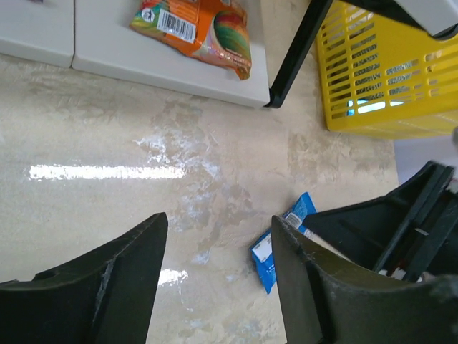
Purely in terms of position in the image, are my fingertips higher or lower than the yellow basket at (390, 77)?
Lower.
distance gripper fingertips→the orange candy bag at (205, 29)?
Roughly 212mm.
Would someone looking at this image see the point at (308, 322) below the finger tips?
Yes.
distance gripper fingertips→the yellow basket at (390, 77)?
Roughly 366mm.
